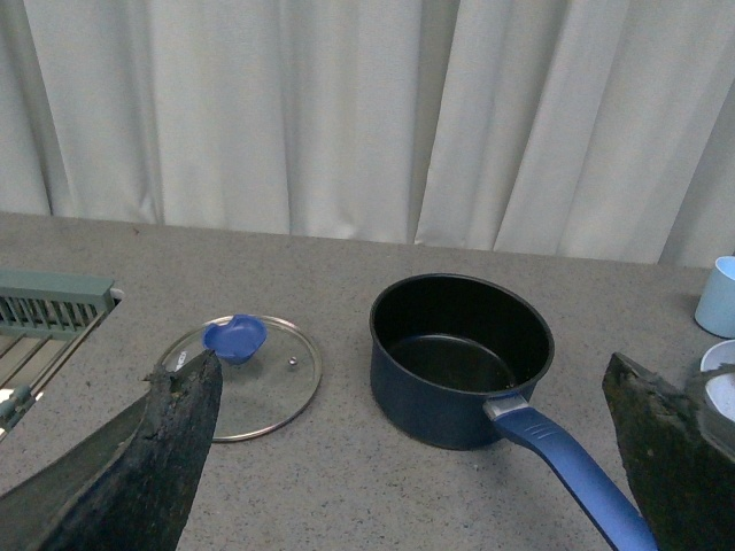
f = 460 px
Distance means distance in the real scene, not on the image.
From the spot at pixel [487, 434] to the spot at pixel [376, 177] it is 401 millimetres.
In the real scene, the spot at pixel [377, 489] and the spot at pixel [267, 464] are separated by 96 millimetres, point to point.
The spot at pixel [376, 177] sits 664 millimetres from the camera.
